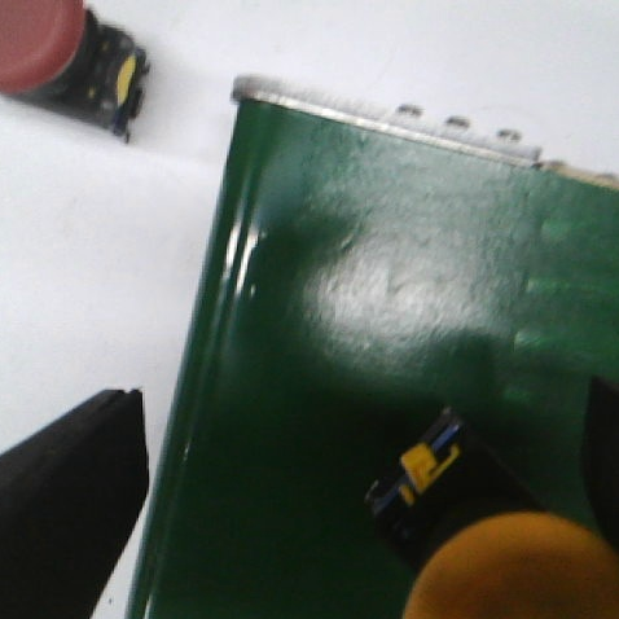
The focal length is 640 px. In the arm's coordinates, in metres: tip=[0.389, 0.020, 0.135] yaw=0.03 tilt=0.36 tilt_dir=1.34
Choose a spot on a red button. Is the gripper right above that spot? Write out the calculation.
Red button: pixel (11, 45)
Where the gripper would land: (339, 408)
Offset right in the image ≈ -0.080 m
Offset up in the image ≈ 0.084 m
Image right, in the arm's axes = (cos(yaw), sin(yaw)) = (cos(0.03), sin(0.03)) = (1.000, 0.030)
Image up, in the arm's axes = (-sin(yaw), cos(yaw)) = (-0.030, 1.000)
Move = offset right × image right + offset up × image up = -0.080 × (1.000, 0.030) + 0.084 × (-0.030, 1.000) = (-0.083, 0.082) m
Goal = tip + move = (0.389, 0.020) + (-0.083, 0.082) = (0.306, 0.102) m
Length of the move = √((-0.083)² + 0.082²) = 0.117 m
Lined up (within 0.02 m)? 0.117 ≥ 0.02, so no
